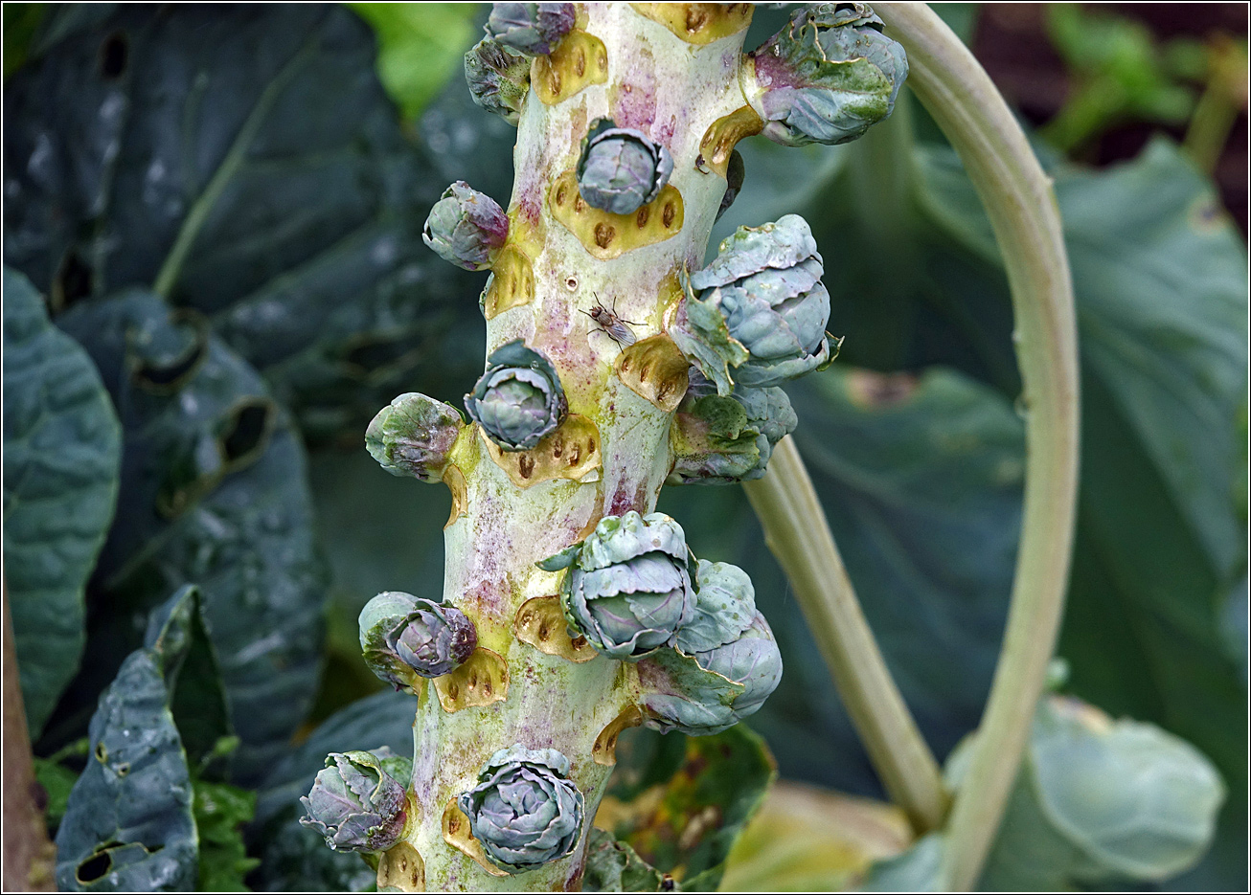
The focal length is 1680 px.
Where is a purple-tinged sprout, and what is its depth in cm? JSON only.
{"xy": [757, 309], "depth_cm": 28.7}
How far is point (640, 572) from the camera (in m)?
0.289
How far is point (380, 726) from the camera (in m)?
0.393
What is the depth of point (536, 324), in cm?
30.3
